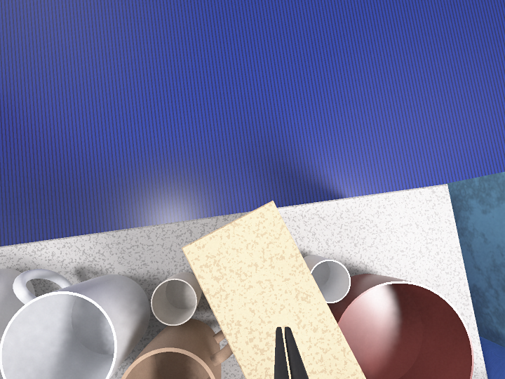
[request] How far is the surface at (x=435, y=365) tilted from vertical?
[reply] About 4°
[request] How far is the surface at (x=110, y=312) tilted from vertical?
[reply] About 1°
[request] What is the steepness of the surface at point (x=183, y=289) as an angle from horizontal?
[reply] About 0°
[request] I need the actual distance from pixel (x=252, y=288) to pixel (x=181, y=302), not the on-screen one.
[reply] About 9 inches
